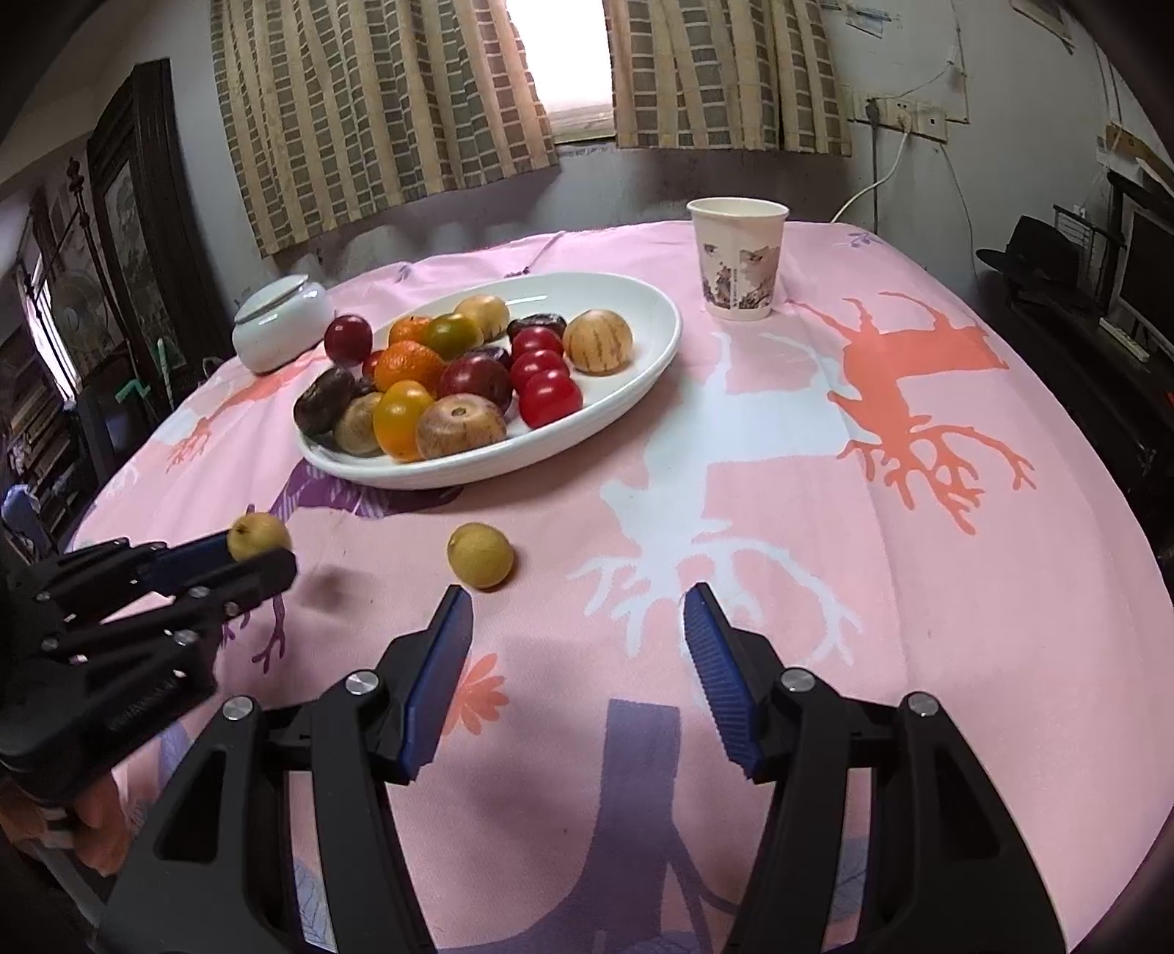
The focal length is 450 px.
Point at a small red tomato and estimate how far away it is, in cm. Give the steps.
Location: (552, 395)
Opposite edges: (518, 409), (576, 384)
Apparent span = sqrt((576 - 518)^2 + (409 - 384)^2) = 63 px
True span: about 3.1 cm
Distance = focal length * true span / apparent span = 450 * 3.1 / 63 = 22.1 cm
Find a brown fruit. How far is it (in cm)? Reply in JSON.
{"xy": [462, 422], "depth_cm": 19.1}
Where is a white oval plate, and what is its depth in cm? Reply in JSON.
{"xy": [564, 293], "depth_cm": 34.4}
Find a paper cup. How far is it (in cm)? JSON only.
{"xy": [739, 233], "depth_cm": 24.9}
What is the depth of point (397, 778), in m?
0.062
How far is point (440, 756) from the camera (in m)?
0.125
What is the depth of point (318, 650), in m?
0.161
